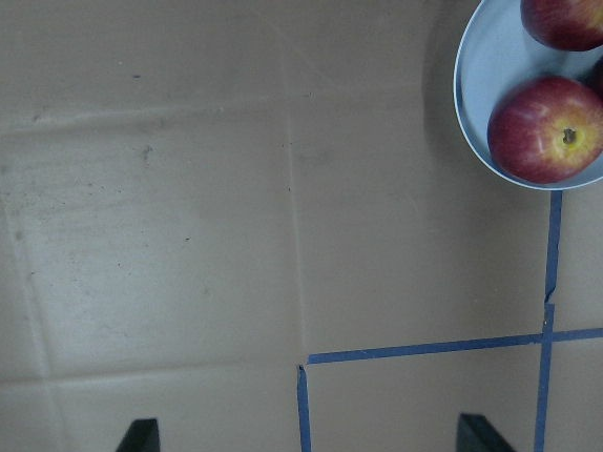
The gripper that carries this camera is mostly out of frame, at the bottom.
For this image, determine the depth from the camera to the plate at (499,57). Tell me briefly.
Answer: Close to 39.3 cm.
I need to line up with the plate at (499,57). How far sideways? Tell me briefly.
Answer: It comes to 17.4 cm right.
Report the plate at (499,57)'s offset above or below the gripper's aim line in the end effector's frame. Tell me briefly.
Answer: It's 19.4 cm up.
